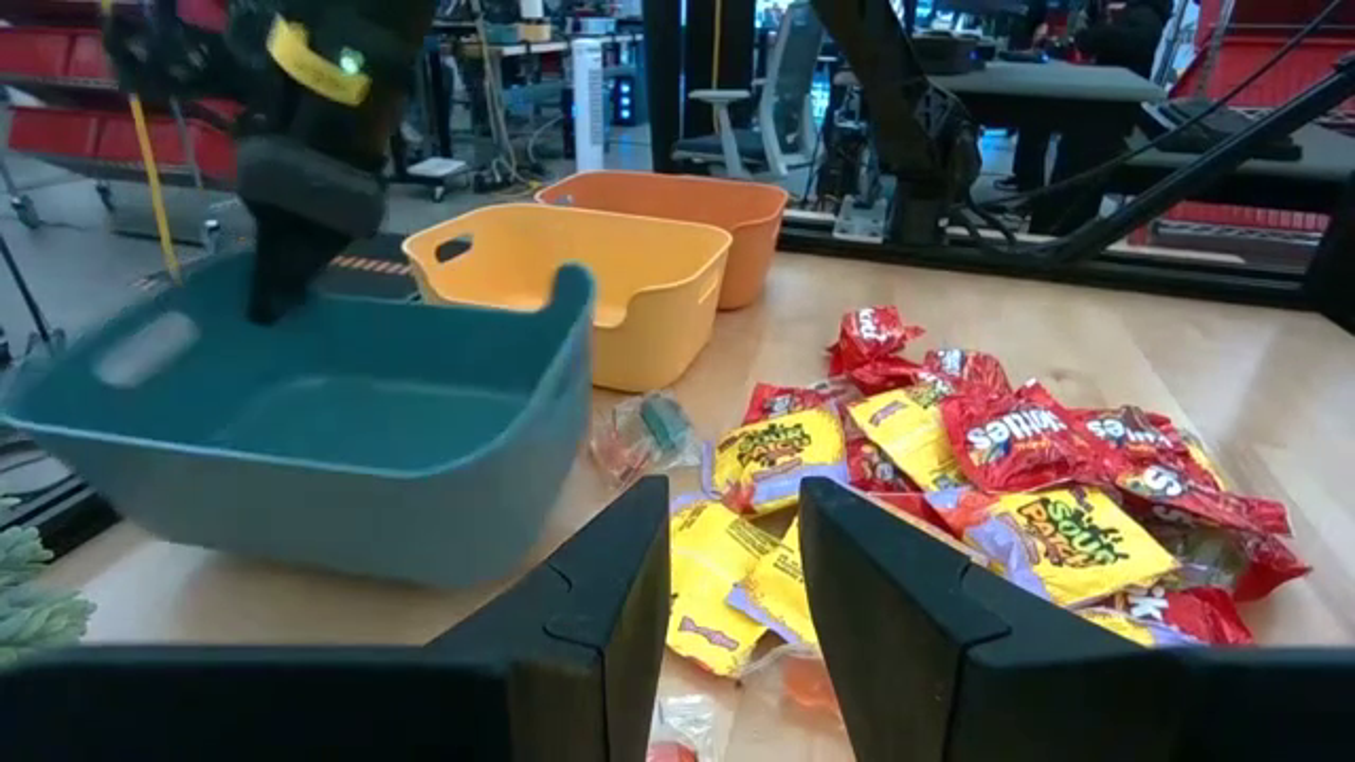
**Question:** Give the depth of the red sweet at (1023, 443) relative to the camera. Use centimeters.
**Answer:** Looks like 31.4 cm.

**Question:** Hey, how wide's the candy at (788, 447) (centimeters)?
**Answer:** Roughly 7.2 cm.

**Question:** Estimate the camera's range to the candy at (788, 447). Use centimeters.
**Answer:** I'd estimate 34.4 cm.

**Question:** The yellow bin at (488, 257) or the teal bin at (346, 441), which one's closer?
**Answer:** the teal bin

